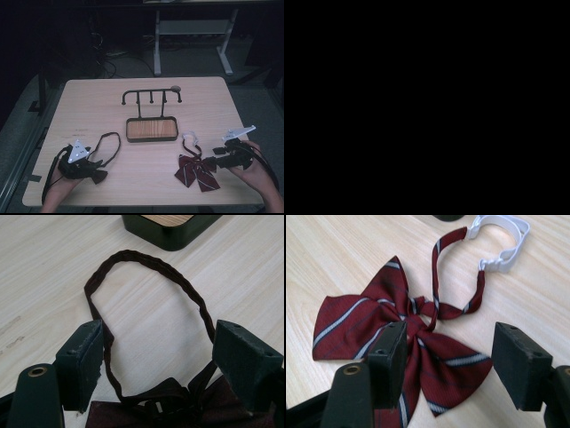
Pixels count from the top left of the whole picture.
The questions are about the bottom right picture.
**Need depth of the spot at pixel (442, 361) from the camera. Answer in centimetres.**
Around 13.8 centimetres.

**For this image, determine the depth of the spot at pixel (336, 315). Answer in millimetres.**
Around 169 millimetres.

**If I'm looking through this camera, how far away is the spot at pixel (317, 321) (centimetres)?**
Around 16.9 centimetres.

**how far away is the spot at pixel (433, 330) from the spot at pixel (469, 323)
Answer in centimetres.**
Around 3.0 centimetres.

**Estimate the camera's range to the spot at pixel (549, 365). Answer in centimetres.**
Around 6.8 centimetres.

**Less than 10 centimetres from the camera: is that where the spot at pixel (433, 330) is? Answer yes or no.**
No.

